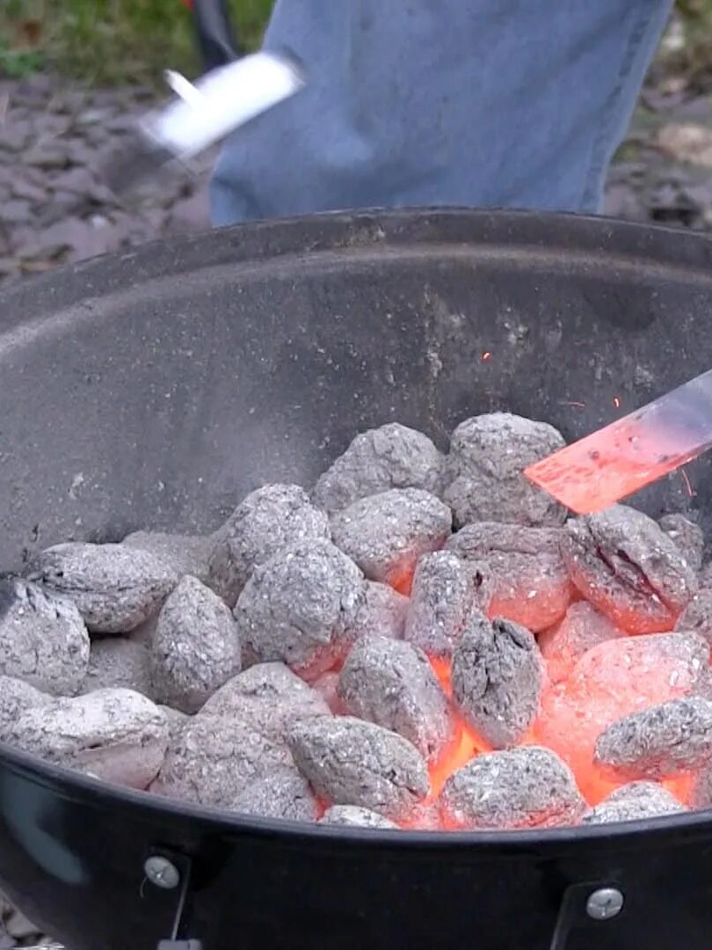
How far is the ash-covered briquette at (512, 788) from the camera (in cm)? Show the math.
Endpoints: (440, 807), (582, 795)
Physical span ≈ 4.9 cm
Span in pixels = sqrt((582 - 440)^2 + (807 - 795)^2) = 143 px
Focal length ≈ 3620 px
Distance = focal length * physical span / span in pixels = 3620 * 4.9 / 143 = 124.0 cm
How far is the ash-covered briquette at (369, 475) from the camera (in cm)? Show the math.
Endpoints: (311, 487), (444, 460)
Physical span ≈ 5.3 cm
Span in pixels = sqrt((444 - 311)^2 + (487 - 460)^2) = 136 px
Distance = focal length * physical span / span in pixels = 3620 * 5.3 / 136 = 141.1 cm
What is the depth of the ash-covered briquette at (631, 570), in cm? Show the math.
Endpoints: (569, 572), (696, 573)
Physical span ≈ 4.9 cm
Span in pixels = sqrt((696 - 569)^2 + (573 - 572)^2) = 127 px
Distance = focal length * physical span / span in pixels = 3620 * 4.9 / 127 = 139.7 cm
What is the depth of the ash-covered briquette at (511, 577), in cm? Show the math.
Endpoints: (445, 547), (560, 547)
Physical span ≈ 4.4 cm
Span in pixels = 560 - 445 = 115 px
Distance = focal length * physical span / span in pixels = 3620 * 4.4 / 115 = 138.5 cm
